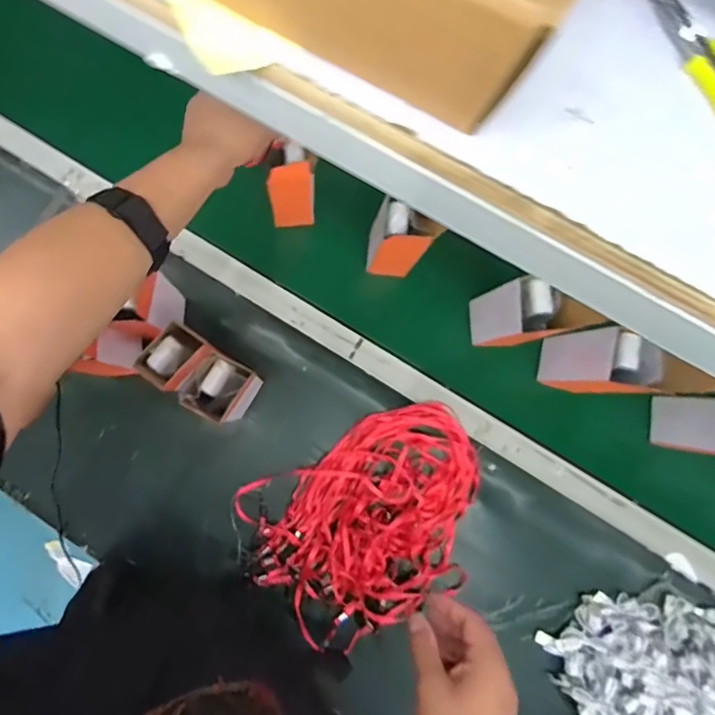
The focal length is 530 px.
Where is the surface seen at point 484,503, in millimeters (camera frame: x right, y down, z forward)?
(161, 189, 781)

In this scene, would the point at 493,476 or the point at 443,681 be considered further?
the point at 493,476

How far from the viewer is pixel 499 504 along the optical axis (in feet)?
2.552

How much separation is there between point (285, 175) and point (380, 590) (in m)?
0.529

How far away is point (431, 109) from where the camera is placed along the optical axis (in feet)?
0.728

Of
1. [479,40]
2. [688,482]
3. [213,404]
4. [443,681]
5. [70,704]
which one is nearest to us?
[479,40]

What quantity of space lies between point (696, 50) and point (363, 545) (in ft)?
2.021

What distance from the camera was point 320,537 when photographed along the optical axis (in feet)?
2.363

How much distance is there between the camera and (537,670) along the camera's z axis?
76.7 centimetres

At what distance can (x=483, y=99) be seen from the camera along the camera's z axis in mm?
200

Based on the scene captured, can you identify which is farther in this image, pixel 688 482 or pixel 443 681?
pixel 688 482

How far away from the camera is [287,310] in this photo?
75.4 cm

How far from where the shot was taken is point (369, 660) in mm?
726

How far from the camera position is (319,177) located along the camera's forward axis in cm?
74.9

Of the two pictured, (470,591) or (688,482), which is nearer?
(470,591)

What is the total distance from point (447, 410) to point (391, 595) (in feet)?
0.798

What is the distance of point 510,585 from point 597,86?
26.33 inches

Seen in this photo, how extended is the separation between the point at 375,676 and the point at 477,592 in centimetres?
16.6

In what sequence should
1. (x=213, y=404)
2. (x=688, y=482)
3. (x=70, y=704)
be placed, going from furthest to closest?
(x=688, y=482)
(x=70, y=704)
(x=213, y=404)

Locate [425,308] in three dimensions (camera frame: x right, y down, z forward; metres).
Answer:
(0.094, -0.078, 0.806)

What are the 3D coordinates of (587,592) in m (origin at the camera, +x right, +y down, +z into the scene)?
(0.282, 0.292, 0.783)

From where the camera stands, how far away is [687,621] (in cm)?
77.8

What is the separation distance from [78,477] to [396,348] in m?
0.493
